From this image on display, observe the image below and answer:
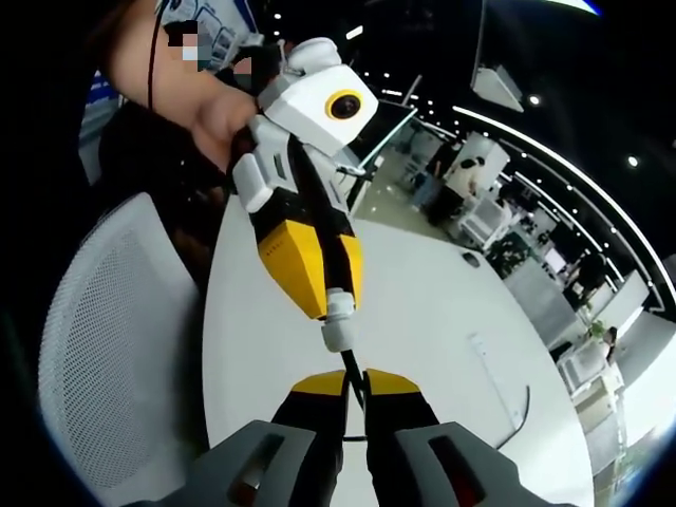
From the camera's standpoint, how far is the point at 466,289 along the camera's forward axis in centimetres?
68.2

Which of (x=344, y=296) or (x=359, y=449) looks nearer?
(x=344, y=296)

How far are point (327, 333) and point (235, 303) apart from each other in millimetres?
260

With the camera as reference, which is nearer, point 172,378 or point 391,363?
point 172,378

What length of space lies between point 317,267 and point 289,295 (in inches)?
0.77

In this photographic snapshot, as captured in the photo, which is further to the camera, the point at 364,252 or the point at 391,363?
the point at 364,252

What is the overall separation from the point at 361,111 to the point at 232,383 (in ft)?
1.039

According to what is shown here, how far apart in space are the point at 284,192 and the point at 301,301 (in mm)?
58

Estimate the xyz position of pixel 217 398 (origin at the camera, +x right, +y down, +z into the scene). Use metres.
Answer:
(-0.158, 0.163, 0.196)

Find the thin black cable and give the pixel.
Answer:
(352, 371)

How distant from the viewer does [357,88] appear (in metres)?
0.122

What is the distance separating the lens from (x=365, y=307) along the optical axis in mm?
426

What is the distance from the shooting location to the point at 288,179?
0.120 meters

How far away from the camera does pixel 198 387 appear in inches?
8.31

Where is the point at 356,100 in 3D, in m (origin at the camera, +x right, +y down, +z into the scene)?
(0.006, -0.116, 0.130)

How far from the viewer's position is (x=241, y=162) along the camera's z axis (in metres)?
0.109

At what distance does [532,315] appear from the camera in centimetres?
79.3

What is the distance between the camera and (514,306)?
80.4 centimetres
